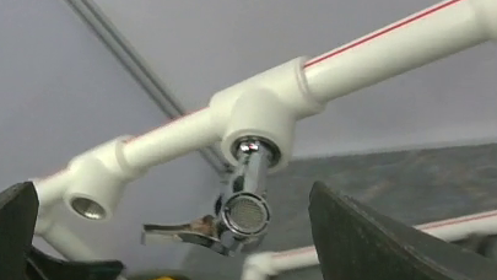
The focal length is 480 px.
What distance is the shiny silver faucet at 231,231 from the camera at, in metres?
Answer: The shiny silver faucet at 231,231 sits about 0.233 m away.
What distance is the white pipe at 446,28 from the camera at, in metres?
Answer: The white pipe at 446,28 sits about 0.216 m away.
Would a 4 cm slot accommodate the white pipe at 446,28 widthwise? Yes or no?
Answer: Yes.
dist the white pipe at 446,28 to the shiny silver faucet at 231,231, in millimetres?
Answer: 136 mm
